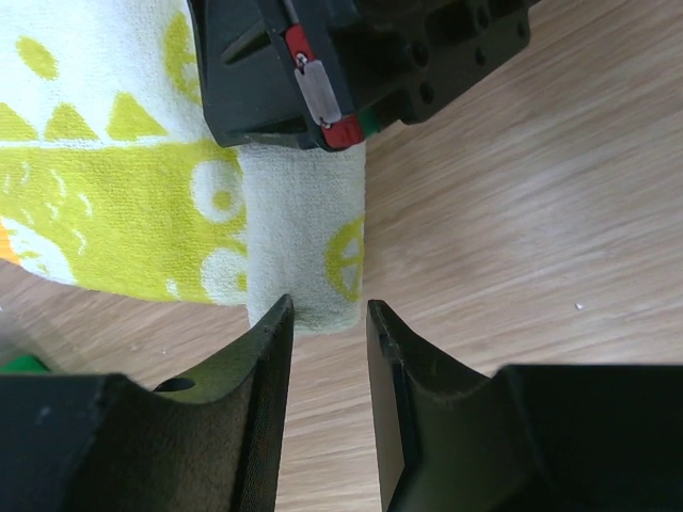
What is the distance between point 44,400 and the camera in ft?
0.105

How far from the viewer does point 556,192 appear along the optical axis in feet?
0.462

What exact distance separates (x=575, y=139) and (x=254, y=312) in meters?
0.125

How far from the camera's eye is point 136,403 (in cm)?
3.7

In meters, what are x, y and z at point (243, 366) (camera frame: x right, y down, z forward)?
(-0.020, 0.022, 0.086)

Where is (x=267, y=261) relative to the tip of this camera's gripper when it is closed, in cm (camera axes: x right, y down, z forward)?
(-2.4, -1.7, 0.1)

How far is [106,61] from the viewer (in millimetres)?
145

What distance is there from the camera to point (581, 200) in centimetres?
14.0

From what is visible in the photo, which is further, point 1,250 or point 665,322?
point 1,250

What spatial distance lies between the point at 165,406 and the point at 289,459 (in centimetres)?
23.2

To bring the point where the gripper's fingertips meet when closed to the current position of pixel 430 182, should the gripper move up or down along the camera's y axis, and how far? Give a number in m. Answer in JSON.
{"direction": "up", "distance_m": 0.045}

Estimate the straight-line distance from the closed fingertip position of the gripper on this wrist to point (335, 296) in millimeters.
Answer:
5

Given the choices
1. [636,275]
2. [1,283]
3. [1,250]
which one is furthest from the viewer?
[1,283]

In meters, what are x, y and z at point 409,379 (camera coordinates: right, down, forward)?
(0.013, 0.023, 0.079)

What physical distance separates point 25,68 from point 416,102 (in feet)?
0.550

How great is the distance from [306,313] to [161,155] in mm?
80

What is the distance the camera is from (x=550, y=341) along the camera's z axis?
0.166 m

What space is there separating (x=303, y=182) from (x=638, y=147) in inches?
4.14

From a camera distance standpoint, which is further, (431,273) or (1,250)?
(1,250)

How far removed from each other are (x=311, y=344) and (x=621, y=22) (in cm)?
16.6

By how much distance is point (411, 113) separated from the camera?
0.219 feet

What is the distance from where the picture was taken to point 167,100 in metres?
0.144

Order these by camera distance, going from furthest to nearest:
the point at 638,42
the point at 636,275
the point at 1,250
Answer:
1. the point at 1,250
2. the point at 636,275
3. the point at 638,42

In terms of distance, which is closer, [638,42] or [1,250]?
[638,42]

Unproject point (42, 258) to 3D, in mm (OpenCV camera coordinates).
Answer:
(-142, 0, 195)

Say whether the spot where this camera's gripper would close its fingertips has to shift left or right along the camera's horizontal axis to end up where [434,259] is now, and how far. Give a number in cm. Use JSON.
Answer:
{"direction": "right", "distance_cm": 4.0}

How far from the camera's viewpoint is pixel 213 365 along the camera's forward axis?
0.286 feet
